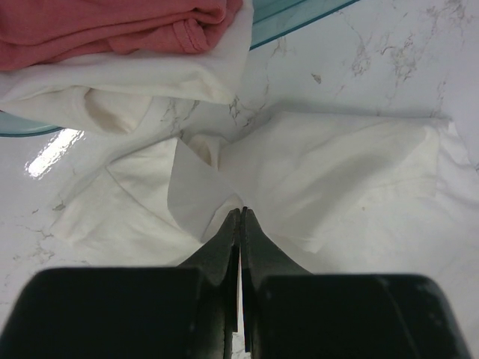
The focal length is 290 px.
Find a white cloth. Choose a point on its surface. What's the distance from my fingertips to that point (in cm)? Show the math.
Where the fingertips would meet: at (240, 217), depth ≈ 14.9 cm
White cloth: at (100, 93), depth ≈ 15.2 cm
Ahead = object depth - fingertip depth = 15.2 - 14.9 = 0.3 cm
Right of the fingertips ≈ -7.3 cm
Down from the fingertips ≈ -6.4 cm
Distance = √(ahead² + right² + down²) = √(0.3² + (-7.3)² + (-6.4)²) = 9.7 cm
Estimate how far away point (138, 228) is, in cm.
26.3
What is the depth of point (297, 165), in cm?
29.2
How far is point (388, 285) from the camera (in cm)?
3.3
